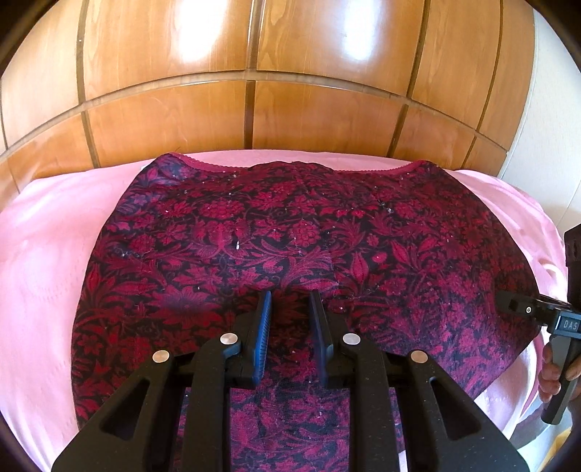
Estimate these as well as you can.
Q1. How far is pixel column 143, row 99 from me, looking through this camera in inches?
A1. approx. 11.9 in

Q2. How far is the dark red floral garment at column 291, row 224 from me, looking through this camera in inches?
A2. approx. 6.2 in

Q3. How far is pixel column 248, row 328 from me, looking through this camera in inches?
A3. approx. 3.4 in

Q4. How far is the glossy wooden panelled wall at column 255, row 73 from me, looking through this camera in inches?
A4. approx. 13.4 in

